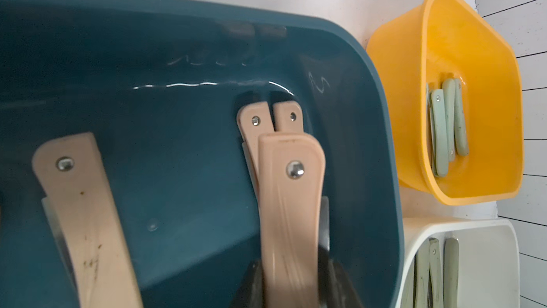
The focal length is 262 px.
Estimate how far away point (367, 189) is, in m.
0.164
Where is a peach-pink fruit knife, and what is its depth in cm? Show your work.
Position in the image: (291, 208)
Edge pixels: (261, 244), (317, 244)
Apparent size = 317 - 261 = 56 px
True size ≈ 1.8 cm
Distance = focal length · true size / apparent size = 262 · 1.8 / 56 = 8.4 cm
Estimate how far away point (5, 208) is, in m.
0.104
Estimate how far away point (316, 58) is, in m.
0.149
